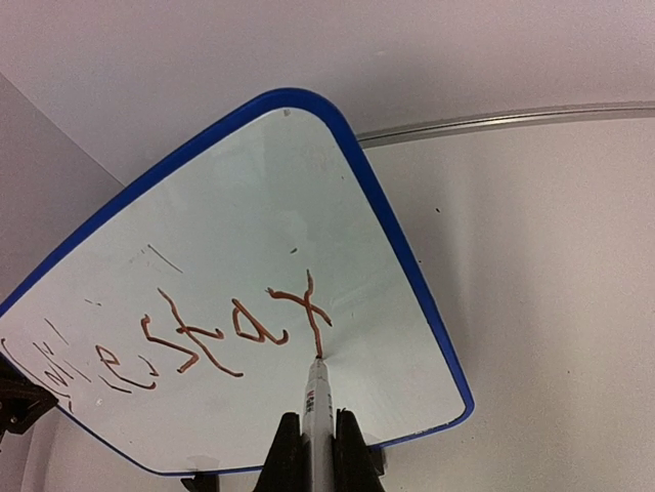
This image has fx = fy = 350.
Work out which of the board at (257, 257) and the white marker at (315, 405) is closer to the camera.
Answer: The white marker.
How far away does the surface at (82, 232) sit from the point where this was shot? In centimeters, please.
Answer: 13 cm.
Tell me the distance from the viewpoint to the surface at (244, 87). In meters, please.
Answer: 0.42 m.
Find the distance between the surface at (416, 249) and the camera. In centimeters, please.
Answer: 30 cm.
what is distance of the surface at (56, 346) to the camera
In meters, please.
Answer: 0.17 m.
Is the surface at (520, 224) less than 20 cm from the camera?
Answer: No.
